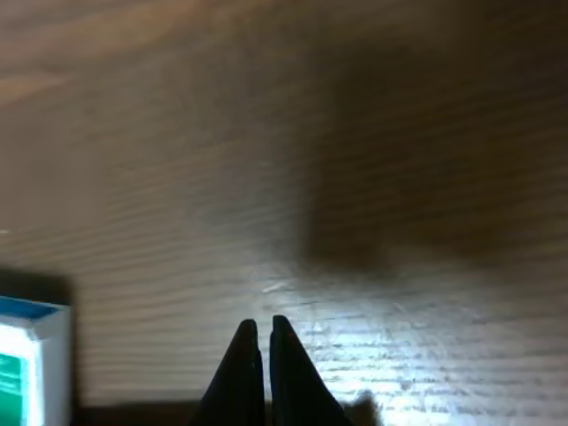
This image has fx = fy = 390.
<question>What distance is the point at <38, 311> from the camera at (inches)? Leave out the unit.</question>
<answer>5.7</answer>
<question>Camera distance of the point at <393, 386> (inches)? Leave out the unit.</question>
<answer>4.9</answer>
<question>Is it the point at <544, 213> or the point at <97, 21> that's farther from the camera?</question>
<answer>point at <97, 21></answer>
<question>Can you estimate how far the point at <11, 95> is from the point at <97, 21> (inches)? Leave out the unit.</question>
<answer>2.0</answer>
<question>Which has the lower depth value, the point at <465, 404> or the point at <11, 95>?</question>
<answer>point at <465, 404></answer>
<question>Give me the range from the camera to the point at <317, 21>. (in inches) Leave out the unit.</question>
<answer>4.6</answer>
